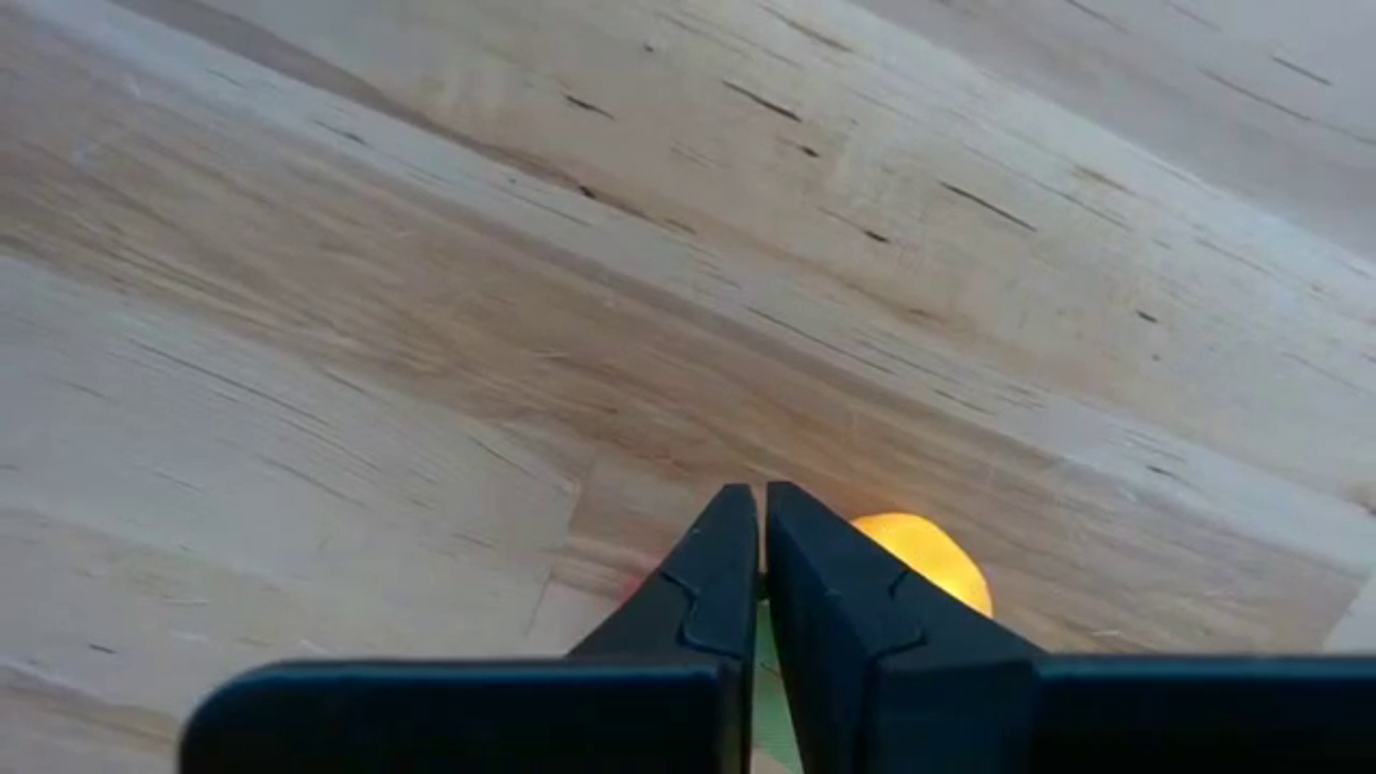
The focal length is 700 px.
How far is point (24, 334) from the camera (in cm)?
11.5
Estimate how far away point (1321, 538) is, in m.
0.15
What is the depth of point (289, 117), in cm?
11.2
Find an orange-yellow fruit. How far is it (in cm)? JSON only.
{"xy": [906, 534], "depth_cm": 13.1}
